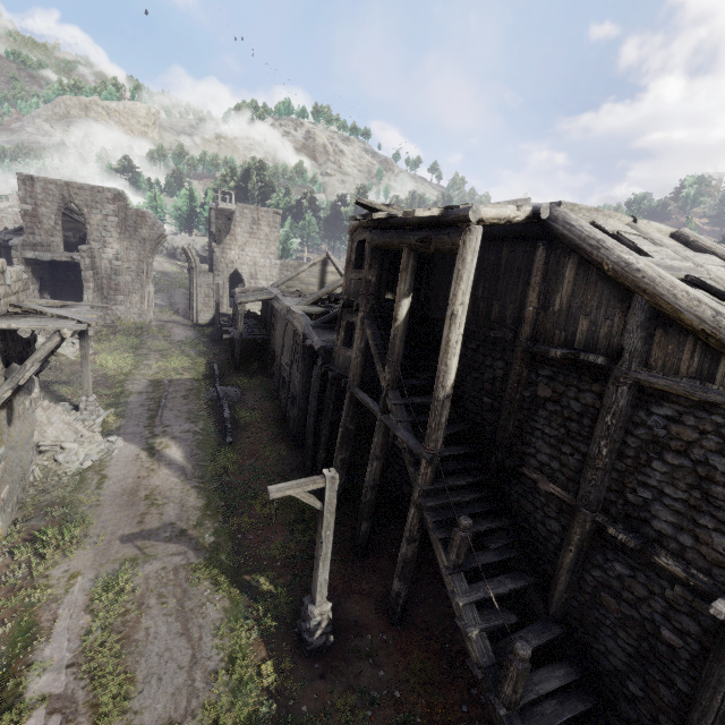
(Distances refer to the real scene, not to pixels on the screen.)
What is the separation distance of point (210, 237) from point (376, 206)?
31.3m

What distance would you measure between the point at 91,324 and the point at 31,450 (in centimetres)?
623

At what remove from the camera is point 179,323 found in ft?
108

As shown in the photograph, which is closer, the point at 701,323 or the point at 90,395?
the point at 701,323

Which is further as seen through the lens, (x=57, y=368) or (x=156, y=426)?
(x=57, y=368)

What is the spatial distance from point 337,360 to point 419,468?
647 centimetres

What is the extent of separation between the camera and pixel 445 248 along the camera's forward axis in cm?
817

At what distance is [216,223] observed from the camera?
123ft

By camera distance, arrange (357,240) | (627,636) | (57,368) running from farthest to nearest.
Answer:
(57,368)
(357,240)
(627,636)

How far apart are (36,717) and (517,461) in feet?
36.8

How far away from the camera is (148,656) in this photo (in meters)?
8.34

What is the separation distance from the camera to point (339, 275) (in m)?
31.0

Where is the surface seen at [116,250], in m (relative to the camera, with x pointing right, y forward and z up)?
(-20.07, 29.53, 9.09)

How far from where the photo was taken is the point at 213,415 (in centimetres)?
1948

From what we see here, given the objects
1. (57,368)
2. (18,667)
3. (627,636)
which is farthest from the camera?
(57,368)

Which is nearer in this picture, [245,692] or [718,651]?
[718,651]

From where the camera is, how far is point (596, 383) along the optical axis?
730cm

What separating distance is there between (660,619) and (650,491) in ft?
6.97

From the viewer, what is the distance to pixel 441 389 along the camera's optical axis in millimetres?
8242

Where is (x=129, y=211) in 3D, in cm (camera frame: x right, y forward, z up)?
(-1901, 2961, 1235)

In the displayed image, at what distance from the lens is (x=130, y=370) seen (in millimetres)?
22922

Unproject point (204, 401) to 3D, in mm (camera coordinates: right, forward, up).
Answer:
(-8984, 20609, -2222)

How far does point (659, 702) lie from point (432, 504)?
16.0ft
